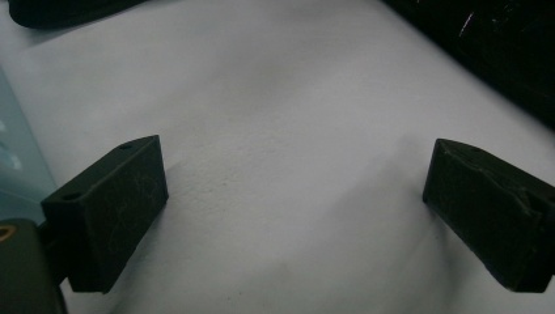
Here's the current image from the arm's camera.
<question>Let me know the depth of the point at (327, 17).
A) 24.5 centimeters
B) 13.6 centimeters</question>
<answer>B</answer>
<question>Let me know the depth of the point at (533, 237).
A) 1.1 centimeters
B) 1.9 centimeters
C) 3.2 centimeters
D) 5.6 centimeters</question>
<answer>D</answer>
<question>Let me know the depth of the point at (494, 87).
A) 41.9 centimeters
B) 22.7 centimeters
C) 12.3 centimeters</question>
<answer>C</answer>
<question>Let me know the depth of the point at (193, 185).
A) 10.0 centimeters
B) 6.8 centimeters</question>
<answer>A</answer>
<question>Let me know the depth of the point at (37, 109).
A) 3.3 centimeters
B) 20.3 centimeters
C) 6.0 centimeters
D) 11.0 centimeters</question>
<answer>D</answer>
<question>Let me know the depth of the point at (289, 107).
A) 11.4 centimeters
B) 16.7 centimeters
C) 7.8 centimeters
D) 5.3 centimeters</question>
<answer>A</answer>
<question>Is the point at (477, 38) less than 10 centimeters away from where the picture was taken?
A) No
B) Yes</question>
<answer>A</answer>
